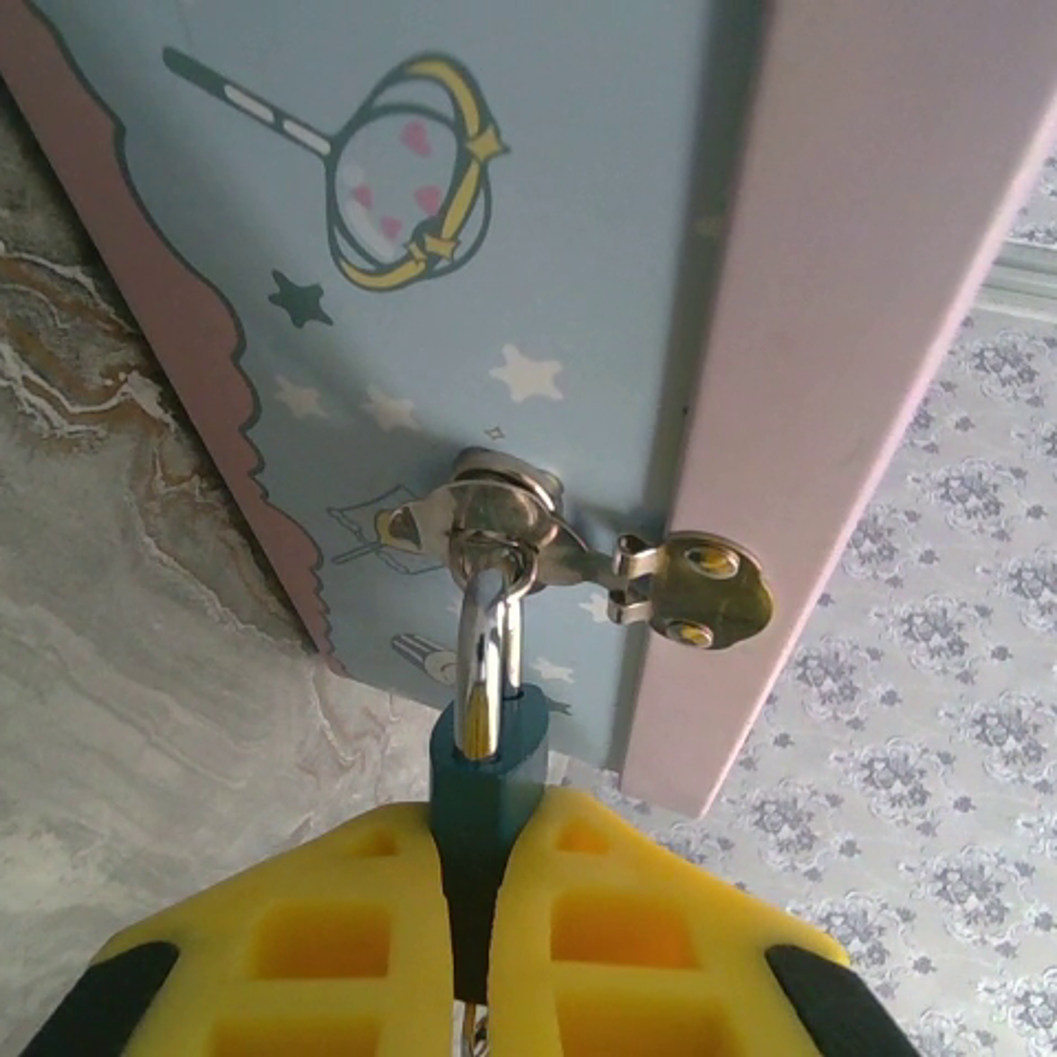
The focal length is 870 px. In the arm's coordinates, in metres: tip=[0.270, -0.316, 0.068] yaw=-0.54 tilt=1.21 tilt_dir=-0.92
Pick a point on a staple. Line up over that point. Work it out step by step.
Staple: at (500, 489)
Where the gripper would land: (73, 697)
Offset right in the image ≈ 0.017 m
Offset up in the image ≈ 0.037 m
Image right, in the arm's axes = (cos(yaw), sin(yaw)) = (cos(-0.54), sin(-0.54)) = (0.858, -0.514)
Image up, in the arm's axes = (-sin(yaw), cos(yaw)) = (0.514, 0.858)
Move = offset right × image right + offset up × image up = 0.017 × (0.858, -0.514) + 0.037 × (0.514, 0.858) = (0.034, 0.023) m
Goal = tip + move = (0.270, -0.316) + (0.034, 0.023) = (0.304, -0.293) m
Length of the move = √(0.034² + 0.023²) = 0.041 m
Lined up already (within 0.02 m)? 0.041 ≥ 0.02, so no
